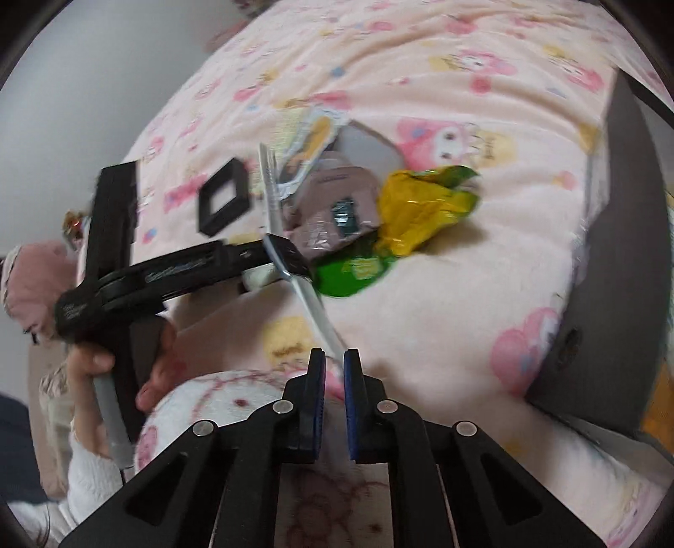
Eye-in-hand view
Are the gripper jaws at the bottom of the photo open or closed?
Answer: They are slightly open, with a narrow gap between the tips.
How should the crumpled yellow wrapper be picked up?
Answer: Pinch it gently by a fold.
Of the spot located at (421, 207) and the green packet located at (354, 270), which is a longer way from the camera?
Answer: The green packet
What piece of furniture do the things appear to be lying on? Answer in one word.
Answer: Bed
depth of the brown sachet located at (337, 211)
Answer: 18 centimeters
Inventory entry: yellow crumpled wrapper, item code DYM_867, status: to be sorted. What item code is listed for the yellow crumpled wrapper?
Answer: DYM_867
